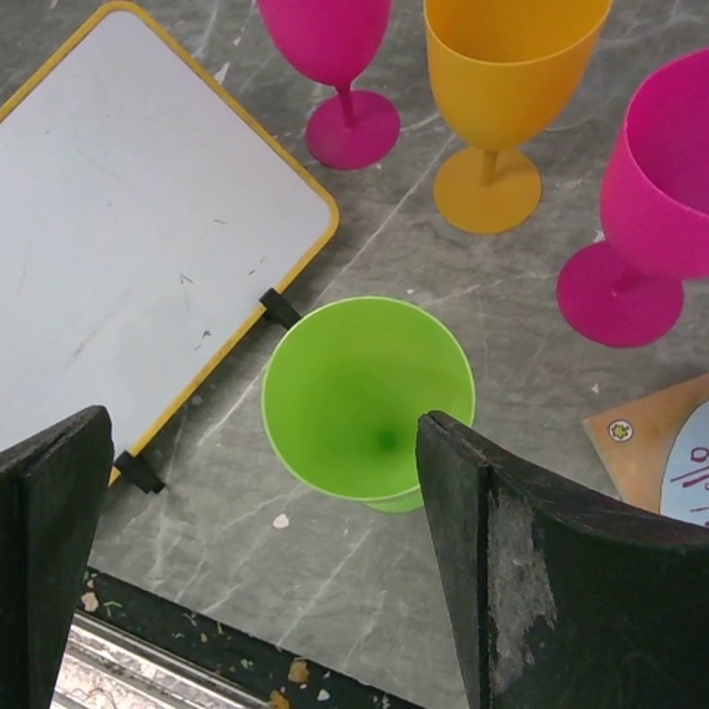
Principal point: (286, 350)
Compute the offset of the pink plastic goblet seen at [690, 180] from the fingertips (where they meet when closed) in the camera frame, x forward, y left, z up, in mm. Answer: [137, -205, 101]
